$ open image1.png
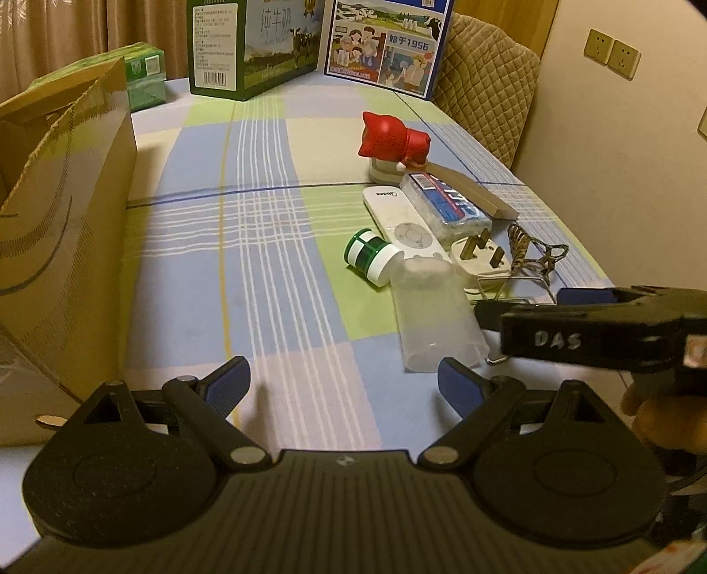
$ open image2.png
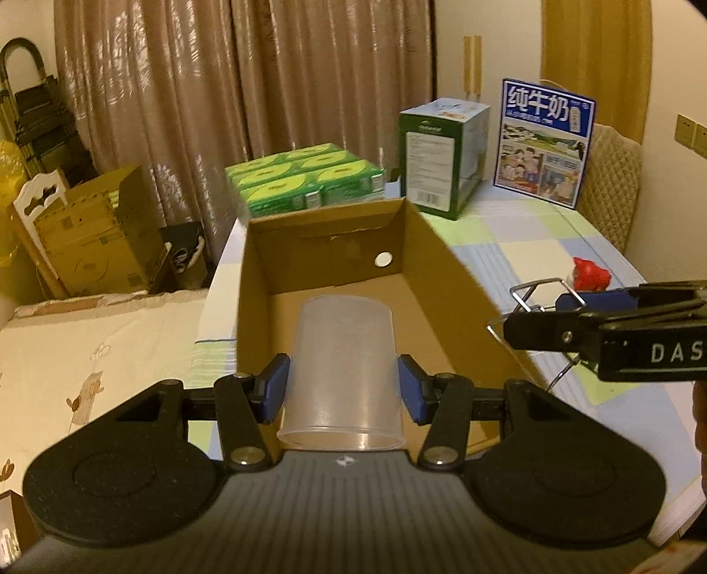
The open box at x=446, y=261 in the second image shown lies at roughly 13.4 inches from the camera.
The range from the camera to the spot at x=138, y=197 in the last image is 38.4 inches.
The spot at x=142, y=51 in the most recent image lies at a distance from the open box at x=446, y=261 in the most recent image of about 63.9 inches.
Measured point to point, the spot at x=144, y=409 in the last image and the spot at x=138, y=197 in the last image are 46.1 inches apart.
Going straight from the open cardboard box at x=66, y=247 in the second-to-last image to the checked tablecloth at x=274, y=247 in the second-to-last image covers 6.2 inches.
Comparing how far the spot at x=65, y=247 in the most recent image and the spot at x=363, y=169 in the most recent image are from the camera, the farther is the spot at x=65, y=247 in the most recent image.
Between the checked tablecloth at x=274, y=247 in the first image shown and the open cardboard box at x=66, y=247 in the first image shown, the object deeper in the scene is the checked tablecloth.
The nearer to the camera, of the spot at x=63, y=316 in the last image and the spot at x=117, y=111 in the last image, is the spot at x=63, y=316 in the last image.
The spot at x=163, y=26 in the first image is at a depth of 35.9 inches.
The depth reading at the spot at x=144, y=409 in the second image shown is 3.0 inches.
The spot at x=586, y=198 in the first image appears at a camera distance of 27.7 inches.
